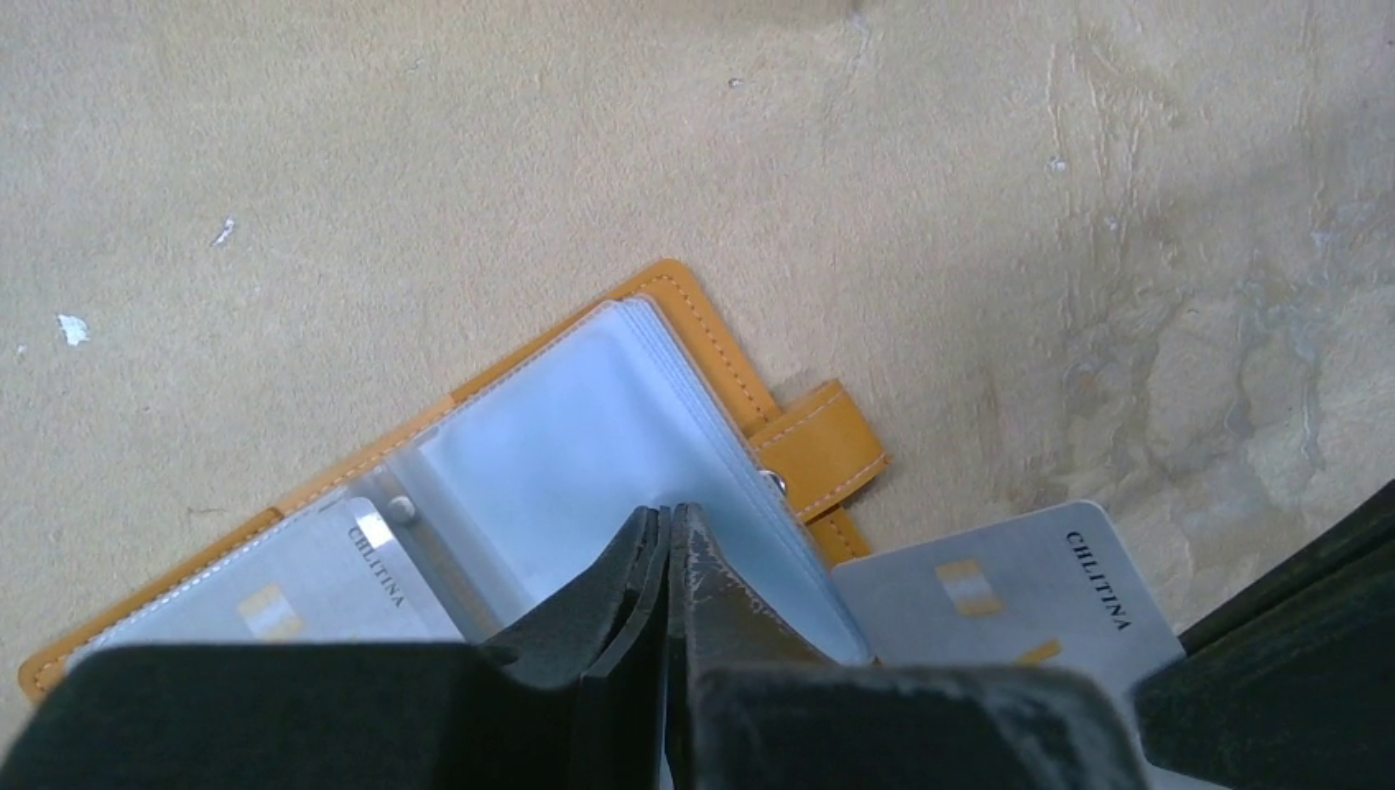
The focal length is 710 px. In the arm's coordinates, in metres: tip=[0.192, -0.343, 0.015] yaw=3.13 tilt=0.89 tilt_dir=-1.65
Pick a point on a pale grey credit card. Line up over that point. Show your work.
Pale grey credit card: pixel (321, 583)
Where the gripper would land: (669, 516)
Offset right in the picture ≈ -0.069 m
Offset up in the picture ≈ -0.012 m
Picture right, in the arm's axes = (cos(yaw), sin(yaw)) = (cos(3.13), sin(3.13)) = (-1.000, 0.012)
Picture up, in the arm's axes = (-sin(yaw), cos(yaw)) = (-0.012, -1.000)
Move = offset right × picture right + offset up × picture up = -0.069 × (-1.000, 0.012) + (-0.012) × (-0.012, -1.000) = (0.069, 0.011) m
Target = tip + move = (0.192, -0.343) + (0.069, 0.011) = (0.261, -0.332) m
Distance to move = √(0.069² + 0.011²) = 0.070 m
Lined up to begin with (within 0.02 m)? 0.070 ≥ 0.02, so no
